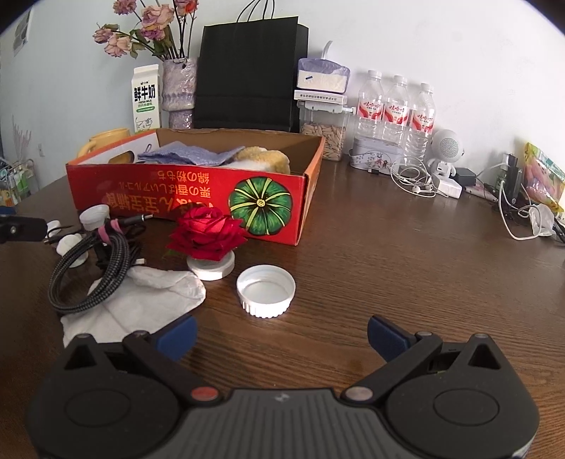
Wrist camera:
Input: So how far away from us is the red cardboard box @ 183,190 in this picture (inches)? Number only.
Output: 9.3
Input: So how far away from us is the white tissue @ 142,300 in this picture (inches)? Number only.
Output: 6.6
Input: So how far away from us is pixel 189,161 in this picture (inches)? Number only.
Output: 10.3
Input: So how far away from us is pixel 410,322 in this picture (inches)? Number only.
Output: 7.1
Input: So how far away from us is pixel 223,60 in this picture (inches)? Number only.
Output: 19.0
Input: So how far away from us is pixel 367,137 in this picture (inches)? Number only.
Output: 19.9
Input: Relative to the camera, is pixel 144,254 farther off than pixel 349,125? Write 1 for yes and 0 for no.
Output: 0
